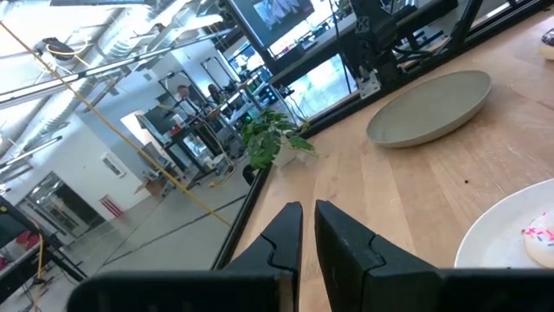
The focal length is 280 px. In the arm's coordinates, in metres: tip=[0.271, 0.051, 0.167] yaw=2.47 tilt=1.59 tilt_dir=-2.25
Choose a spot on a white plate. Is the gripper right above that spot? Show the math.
White plate: at (491, 248)
Going straight down, the gripper lands: below the picture
Error right in the picture ~ 0.083 m
Error up in the picture ~ 0.093 m
Picture right, in the arm's axes = (cos(yaw), sin(yaw)) = (cos(2.47), sin(2.47)) = (-0.783, 0.622)
Picture up, in the arm's axes = (-sin(yaw), cos(yaw)) = (-0.622, -0.783)
Move = error right * picture right + error up * picture up = 0.083 * (-0.783, 0.622) + 0.093 * (-0.622, -0.783) = (-0.123, -0.021) m
New position = tip + move = (0.271, 0.051) + (-0.123, -0.021) = (0.148, 0.030) m
Distance to move = sqrt((-0.123)**2 + (-0.021)**2) = 0.125 m
Lined up (within 0.02 m)? 0.125 >= 0.02, so no
